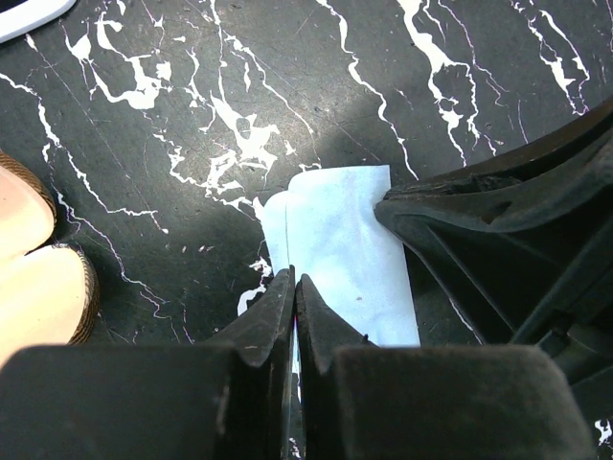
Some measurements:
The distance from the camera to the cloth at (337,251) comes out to eighteen centimetres.
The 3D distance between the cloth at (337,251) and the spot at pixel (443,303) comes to six centimetres.
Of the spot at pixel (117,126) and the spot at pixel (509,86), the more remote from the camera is the spot at pixel (509,86).
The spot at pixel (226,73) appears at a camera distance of seventeen centimetres.
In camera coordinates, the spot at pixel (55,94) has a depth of sixteen centimetres.
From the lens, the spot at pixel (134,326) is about seventeen centimetres away.
